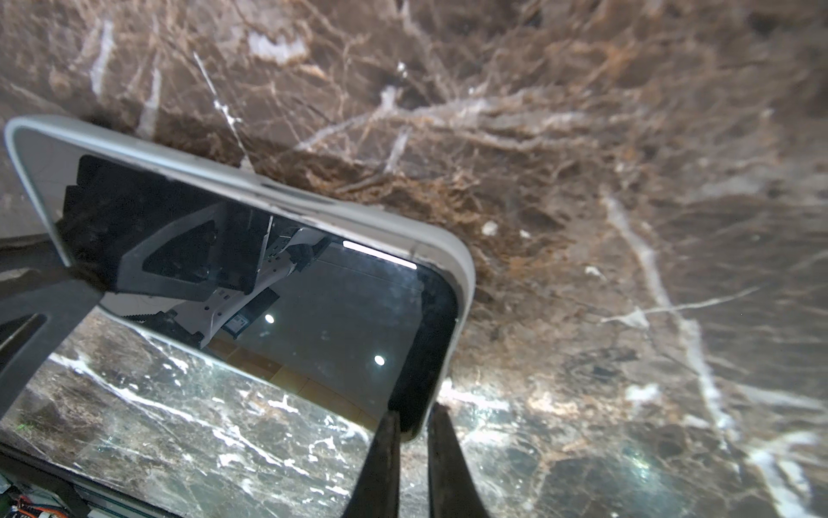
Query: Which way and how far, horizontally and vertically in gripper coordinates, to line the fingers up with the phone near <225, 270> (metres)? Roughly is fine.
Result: The gripper should go 0.06 metres to the left and 0.04 metres up.
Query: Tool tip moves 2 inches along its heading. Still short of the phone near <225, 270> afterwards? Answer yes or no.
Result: No
